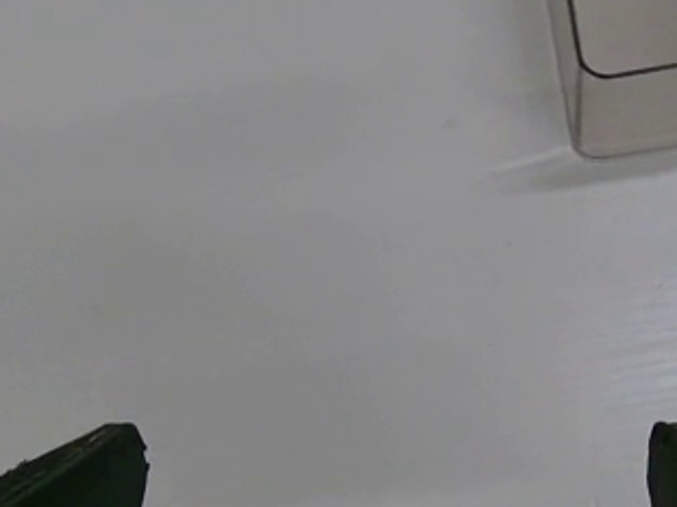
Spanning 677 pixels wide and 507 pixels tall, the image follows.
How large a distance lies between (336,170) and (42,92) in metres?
0.134

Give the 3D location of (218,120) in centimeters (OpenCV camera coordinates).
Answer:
(-4.7, -5.2, 35.3)

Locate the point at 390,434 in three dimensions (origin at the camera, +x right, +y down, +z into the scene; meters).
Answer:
(0.018, 0.064, 0.295)

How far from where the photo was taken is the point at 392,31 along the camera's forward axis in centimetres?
34.8

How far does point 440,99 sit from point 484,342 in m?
0.098

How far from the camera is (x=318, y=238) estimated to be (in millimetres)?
326

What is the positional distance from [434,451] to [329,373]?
0.156 ft

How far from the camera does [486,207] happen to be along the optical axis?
314 millimetres

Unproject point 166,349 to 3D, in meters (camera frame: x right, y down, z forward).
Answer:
(-0.064, 0.037, 0.325)

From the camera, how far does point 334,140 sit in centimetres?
33.8

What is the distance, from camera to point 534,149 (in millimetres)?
318

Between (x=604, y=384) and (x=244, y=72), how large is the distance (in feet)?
0.617

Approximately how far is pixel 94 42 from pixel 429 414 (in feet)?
0.701

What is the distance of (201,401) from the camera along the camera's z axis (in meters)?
0.315

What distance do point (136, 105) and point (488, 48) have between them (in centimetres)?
14.4

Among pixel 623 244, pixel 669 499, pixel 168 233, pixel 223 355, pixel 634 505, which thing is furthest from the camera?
pixel 168 233

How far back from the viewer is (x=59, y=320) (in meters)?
0.340

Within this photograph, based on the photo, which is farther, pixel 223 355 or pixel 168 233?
pixel 168 233

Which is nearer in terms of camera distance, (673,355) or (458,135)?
(673,355)

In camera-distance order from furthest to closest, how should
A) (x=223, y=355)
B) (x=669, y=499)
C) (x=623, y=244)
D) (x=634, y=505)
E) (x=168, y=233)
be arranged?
1. (x=168, y=233)
2. (x=223, y=355)
3. (x=623, y=244)
4. (x=634, y=505)
5. (x=669, y=499)

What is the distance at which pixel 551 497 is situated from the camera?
27.5 centimetres

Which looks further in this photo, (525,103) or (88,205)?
(88,205)

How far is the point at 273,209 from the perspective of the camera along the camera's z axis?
0.334 metres
